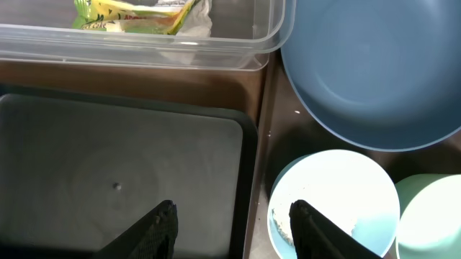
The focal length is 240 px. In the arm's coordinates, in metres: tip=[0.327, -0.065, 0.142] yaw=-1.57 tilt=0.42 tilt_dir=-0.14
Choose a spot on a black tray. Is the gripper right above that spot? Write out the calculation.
Black tray: at (52, 119)
Going straight down, the gripper lands at: (222, 156)
Error right in the picture ≈ -0.172 m
Error up in the picture ≈ 0.036 m
Picture right, in the arm's axes = (cos(yaw), sin(yaw)) = (cos(-1.57), sin(-1.57)) = (0.001, -1.000)
Picture up, in the arm's axes = (-sin(yaw), cos(yaw)) = (1.000, 0.001)
Move = error right * picture right + error up * picture up = -0.172 * (0.001, -1.000) + 0.036 * (1.000, 0.001) = (0.036, 0.172) m
Goal = tip + move = (0.327, -0.065) + (0.036, 0.172) = (0.363, 0.107) m
Length of the move = sqrt(0.036^2 + 0.172^2) = 0.176 m
Lined up (within 0.02 m)? 0.176 >= 0.02, so no
